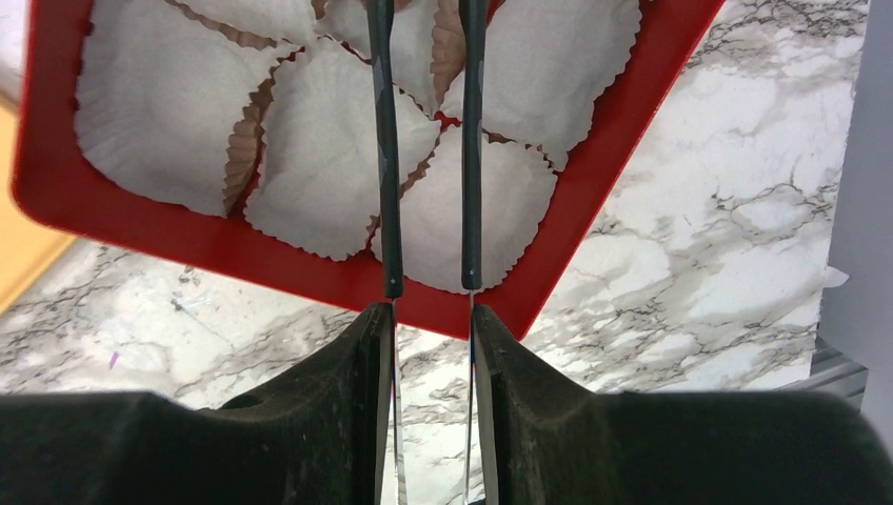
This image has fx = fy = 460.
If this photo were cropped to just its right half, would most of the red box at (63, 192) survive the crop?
no
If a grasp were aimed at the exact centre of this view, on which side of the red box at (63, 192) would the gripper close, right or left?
right
